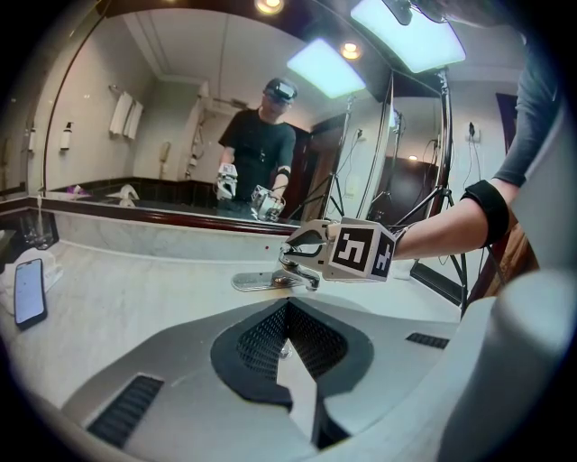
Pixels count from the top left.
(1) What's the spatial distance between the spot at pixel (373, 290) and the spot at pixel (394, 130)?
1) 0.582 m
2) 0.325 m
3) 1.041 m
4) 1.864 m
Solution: 3)
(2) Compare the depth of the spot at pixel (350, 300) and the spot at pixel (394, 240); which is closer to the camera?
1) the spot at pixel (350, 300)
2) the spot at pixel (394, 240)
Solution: 2)
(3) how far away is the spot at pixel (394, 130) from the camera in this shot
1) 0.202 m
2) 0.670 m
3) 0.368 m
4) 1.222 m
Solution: 2)
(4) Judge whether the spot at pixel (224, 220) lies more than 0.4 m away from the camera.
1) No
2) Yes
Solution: 1)
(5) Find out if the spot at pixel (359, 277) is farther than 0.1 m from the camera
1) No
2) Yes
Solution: 2)
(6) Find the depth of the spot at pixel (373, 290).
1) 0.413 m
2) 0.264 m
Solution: 1)
